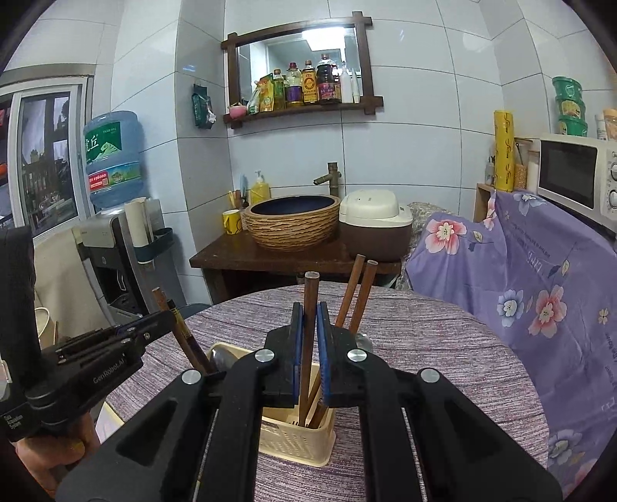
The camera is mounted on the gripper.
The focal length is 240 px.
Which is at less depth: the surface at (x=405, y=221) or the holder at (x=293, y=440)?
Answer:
holder at (x=293, y=440)
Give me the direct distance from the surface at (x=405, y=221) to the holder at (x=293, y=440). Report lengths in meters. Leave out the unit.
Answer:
0.62
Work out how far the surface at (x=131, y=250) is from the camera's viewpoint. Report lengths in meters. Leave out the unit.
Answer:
0.71
